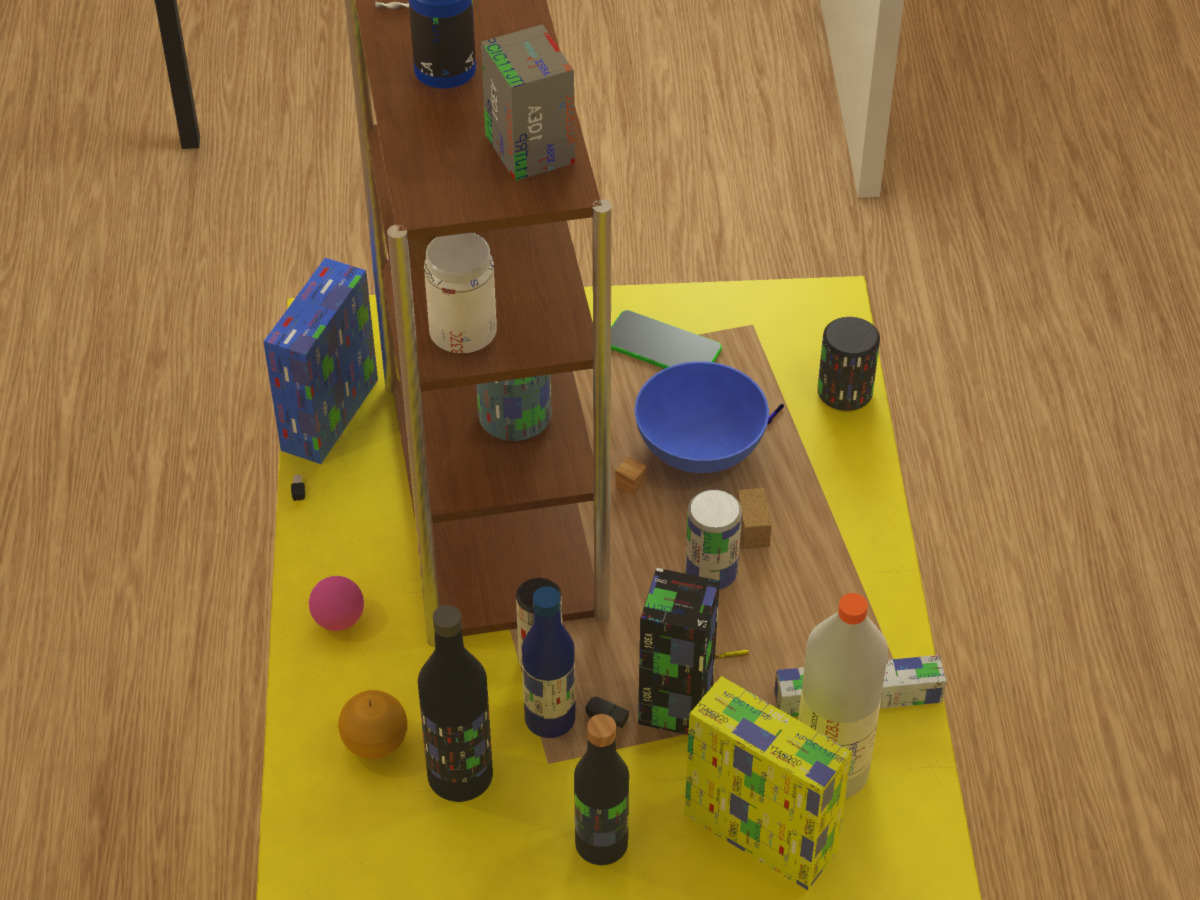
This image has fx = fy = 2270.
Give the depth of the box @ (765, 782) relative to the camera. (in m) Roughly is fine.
2.4 meters
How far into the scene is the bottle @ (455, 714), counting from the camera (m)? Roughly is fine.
2.5 meters
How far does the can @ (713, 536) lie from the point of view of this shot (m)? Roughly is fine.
2.7 meters
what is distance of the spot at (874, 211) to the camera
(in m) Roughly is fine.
4.1 meters
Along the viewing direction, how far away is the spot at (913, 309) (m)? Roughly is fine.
4.0 meters
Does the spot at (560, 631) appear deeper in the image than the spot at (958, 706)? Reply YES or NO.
NO
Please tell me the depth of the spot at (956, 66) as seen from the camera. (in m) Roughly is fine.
4.4 meters
